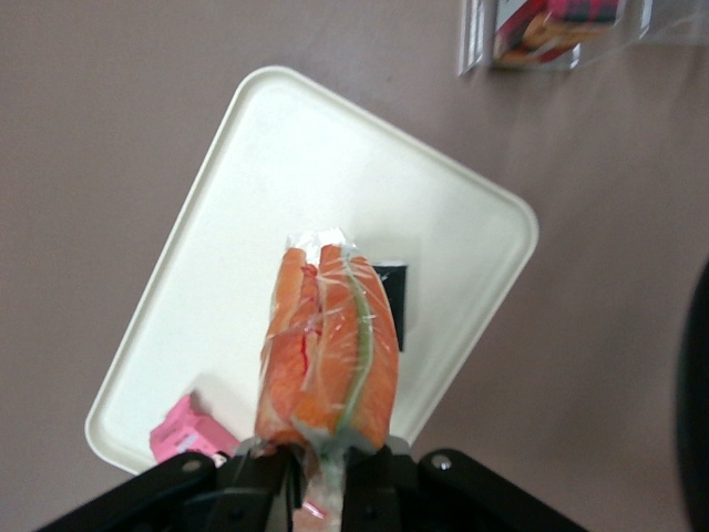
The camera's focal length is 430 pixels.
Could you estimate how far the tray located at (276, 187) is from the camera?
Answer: 0.346 m.
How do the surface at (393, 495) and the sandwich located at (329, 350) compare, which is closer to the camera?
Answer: The surface at (393, 495).
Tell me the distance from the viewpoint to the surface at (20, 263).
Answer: 0.362 m.
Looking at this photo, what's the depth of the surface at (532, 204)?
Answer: 0.348 m.
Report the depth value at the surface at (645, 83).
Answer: 0.329 m.
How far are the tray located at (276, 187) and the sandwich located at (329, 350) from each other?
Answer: 0.248 m.
